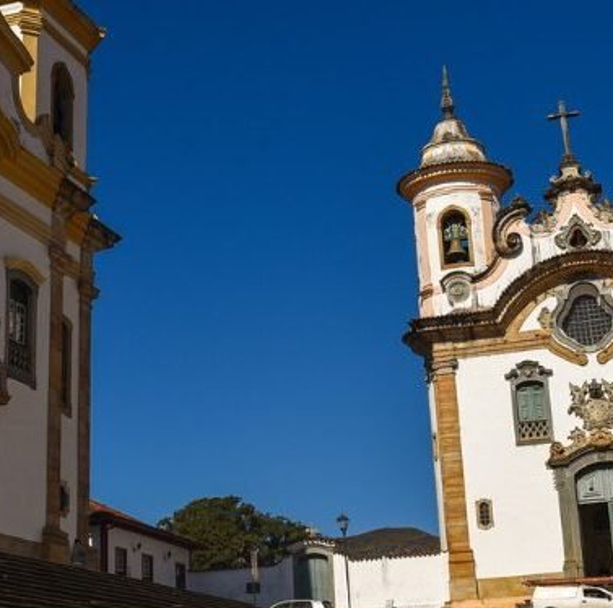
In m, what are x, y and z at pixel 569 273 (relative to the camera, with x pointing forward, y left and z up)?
(38.62, -7.04, 0.82)

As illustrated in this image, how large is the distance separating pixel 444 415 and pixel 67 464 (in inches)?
568

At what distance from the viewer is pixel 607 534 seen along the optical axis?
123 feet

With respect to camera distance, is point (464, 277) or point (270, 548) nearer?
point (464, 277)

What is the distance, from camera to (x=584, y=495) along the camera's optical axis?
1464 inches

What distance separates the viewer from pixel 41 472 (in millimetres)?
25900

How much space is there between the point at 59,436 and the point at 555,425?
52.3ft

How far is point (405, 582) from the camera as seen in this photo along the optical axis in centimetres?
3911

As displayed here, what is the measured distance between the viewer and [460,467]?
1516 inches

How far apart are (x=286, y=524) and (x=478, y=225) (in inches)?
1073

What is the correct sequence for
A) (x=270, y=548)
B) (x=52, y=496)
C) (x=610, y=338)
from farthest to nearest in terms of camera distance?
(x=270, y=548) > (x=610, y=338) > (x=52, y=496)

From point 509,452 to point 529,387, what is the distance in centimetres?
180

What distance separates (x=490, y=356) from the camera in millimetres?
38995

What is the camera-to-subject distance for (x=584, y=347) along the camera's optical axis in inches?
1501

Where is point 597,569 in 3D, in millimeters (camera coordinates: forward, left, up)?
(37667, -7500, -6844)

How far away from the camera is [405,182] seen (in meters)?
42.0

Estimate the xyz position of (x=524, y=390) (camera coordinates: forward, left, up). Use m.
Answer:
(38.44, -5.78, -2.30)

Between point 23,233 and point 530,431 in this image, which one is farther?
point 530,431

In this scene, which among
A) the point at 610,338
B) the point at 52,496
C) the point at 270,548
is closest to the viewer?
the point at 52,496

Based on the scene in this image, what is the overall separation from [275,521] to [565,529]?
28719mm

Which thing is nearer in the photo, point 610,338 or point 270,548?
point 610,338

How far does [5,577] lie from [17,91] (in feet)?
38.4

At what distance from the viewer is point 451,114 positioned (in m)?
43.5
